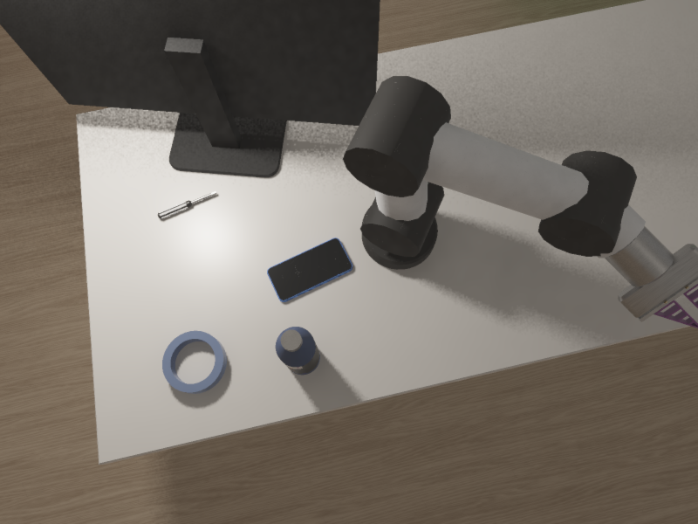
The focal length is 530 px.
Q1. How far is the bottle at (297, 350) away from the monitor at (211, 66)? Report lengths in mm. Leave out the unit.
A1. 468

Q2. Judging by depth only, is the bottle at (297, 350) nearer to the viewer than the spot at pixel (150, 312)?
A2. Yes

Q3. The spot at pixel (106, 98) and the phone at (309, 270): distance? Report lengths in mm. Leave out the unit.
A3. 490

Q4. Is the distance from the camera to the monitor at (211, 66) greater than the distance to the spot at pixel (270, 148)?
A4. No

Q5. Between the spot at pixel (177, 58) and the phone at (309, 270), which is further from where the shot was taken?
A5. phone at (309, 270)

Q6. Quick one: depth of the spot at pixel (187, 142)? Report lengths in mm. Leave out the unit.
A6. 1046

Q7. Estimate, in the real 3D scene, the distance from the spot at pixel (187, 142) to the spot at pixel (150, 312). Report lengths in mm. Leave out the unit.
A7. 344

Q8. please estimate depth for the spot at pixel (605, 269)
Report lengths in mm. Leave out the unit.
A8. 953

